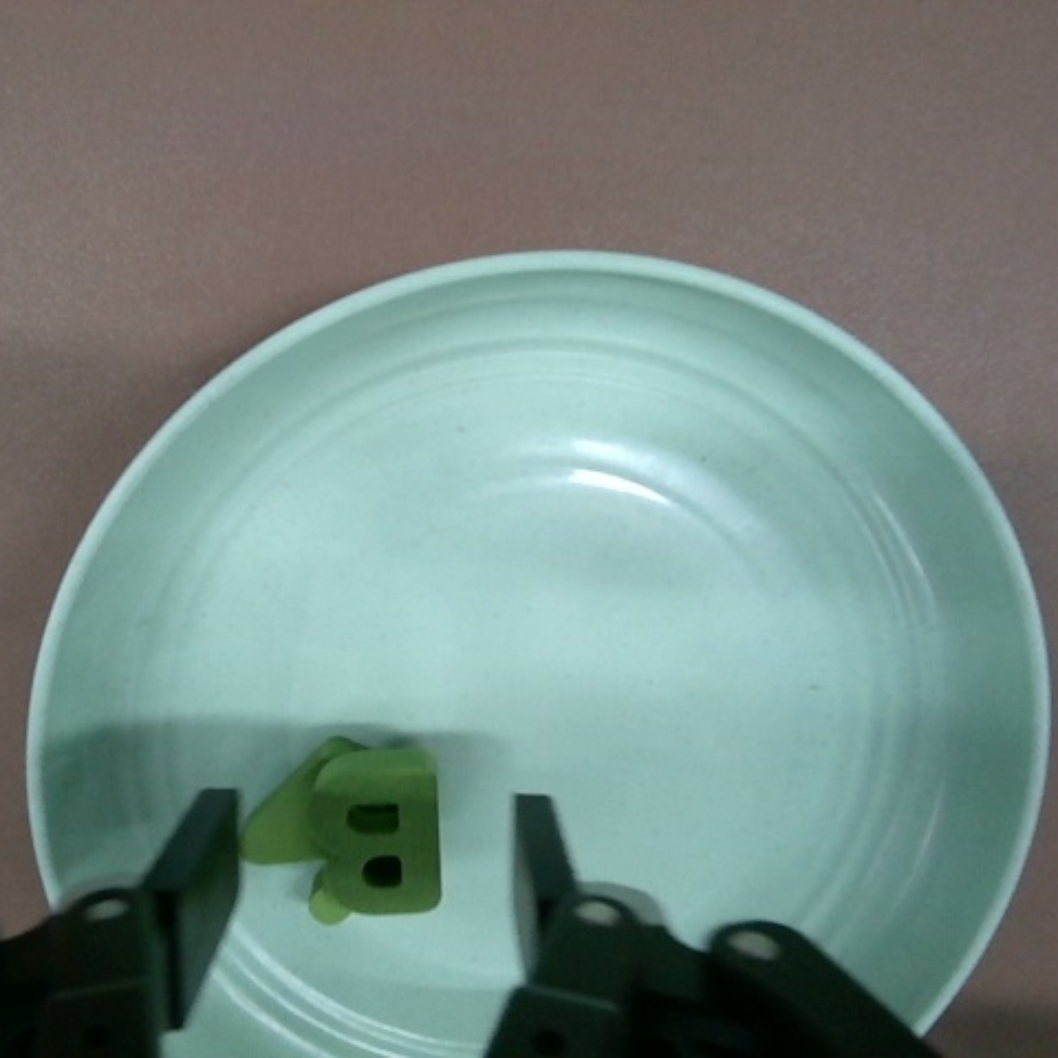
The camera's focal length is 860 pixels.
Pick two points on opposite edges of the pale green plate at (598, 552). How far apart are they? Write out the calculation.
Physical span ≈ 18.8 cm
Edge pixels: (34, 680), (1040, 626)
Span in the image = √((1040 - 34)² + (680 - 626)²) = 1007 px
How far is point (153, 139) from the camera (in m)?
0.164
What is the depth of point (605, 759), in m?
0.189
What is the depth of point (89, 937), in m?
0.108
